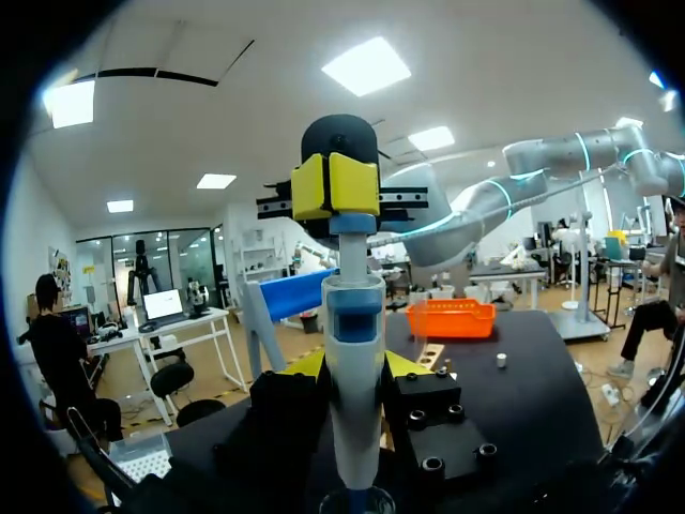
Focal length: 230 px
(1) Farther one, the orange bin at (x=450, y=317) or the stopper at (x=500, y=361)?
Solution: That's the orange bin.
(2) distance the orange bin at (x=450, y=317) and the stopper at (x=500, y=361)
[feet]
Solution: It's about 0.8 feet.
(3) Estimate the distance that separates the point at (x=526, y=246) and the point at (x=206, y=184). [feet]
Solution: Best guess: 21.1 feet.
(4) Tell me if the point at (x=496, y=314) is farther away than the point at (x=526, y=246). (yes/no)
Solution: no
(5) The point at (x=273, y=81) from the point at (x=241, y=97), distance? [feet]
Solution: I'd say 1.2 feet.
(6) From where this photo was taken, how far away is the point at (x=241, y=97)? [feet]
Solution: Estimated at 4.9 feet.
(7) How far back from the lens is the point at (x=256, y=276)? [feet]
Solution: Roughly 15.3 feet.
